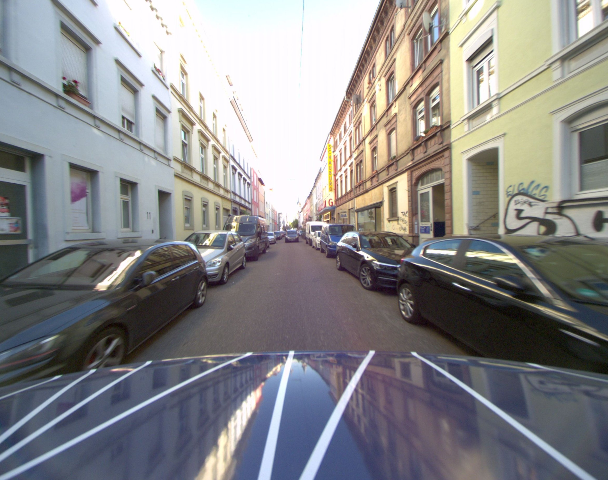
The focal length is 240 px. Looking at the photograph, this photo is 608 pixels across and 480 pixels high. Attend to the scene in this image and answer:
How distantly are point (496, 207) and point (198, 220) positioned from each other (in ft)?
47.7

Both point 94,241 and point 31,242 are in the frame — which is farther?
point 94,241

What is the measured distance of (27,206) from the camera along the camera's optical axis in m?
5.22

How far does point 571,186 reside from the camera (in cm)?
549

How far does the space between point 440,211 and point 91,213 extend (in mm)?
14084

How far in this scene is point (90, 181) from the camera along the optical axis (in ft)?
22.2

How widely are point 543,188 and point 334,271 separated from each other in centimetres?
629

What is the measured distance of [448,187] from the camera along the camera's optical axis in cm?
911

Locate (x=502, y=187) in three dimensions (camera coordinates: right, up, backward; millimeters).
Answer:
(5573, 1502, -6972)

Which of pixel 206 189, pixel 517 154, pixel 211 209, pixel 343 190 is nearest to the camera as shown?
pixel 517 154

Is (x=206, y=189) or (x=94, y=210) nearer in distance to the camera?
(x=94, y=210)

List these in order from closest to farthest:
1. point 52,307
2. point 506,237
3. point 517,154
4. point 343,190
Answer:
point 52,307, point 517,154, point 506,237, point 343,190

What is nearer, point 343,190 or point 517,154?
point 517,154

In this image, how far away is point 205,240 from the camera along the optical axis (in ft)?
25.6

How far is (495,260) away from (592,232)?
4.45 meters

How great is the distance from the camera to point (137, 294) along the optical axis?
288 centimetres

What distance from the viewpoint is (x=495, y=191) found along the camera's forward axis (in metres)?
8.30

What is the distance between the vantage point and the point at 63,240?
5758mm

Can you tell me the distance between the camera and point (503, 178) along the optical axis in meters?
6.90

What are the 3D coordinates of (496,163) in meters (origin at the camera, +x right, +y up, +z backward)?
(6.40, 2.58, -8.23)

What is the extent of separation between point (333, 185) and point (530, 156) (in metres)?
26.7

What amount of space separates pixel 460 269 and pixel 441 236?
402 inches

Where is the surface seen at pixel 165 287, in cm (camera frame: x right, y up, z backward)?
(-216, -73, -360)
